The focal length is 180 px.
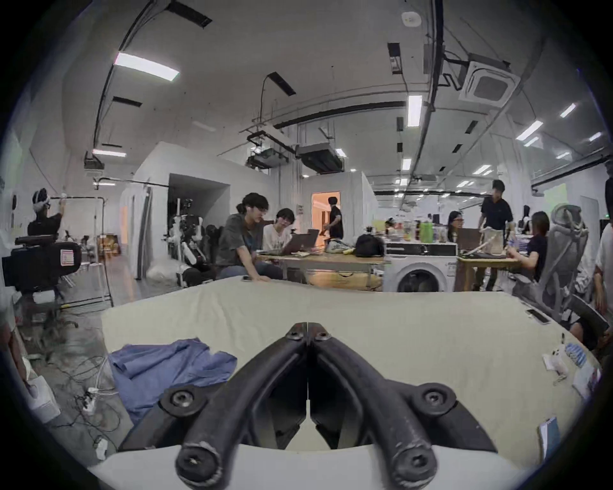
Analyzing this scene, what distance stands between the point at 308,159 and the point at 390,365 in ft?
19.02

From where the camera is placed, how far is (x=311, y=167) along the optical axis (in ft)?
19.20

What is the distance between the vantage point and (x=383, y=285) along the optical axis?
4.321 feet

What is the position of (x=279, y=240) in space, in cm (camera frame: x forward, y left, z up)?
(212.2, 31.8, 5.9)

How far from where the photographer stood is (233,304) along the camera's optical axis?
803 millimetres

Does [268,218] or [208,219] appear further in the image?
[268,218]

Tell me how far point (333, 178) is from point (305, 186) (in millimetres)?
1106

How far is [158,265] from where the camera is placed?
9.016ft

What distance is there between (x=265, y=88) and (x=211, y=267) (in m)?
5.19

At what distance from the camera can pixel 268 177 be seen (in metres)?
6.30

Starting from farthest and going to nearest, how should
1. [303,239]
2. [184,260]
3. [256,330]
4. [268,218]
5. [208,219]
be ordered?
1. [268,218]
2. [208,219]
3. [184,260]
4. [303,239]
5. [256,330]

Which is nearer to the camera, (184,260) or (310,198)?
(184,260)

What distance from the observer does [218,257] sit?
1.67m

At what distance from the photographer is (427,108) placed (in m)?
2.59

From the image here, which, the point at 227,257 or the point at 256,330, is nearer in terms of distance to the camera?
the point at 256,330

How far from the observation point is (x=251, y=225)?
1.62 m

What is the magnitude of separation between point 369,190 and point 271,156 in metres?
4.13

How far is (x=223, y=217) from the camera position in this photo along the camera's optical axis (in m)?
4.97

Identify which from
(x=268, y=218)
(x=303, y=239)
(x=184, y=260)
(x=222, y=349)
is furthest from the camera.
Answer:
(x=268, y=218)

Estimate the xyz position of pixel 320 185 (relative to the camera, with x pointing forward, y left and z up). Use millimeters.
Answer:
(6527, -507, 2236)

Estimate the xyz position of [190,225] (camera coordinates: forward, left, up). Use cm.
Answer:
(273.5, 201.6, 34.8)

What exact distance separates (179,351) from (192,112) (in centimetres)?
721.4

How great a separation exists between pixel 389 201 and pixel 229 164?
6716 mm
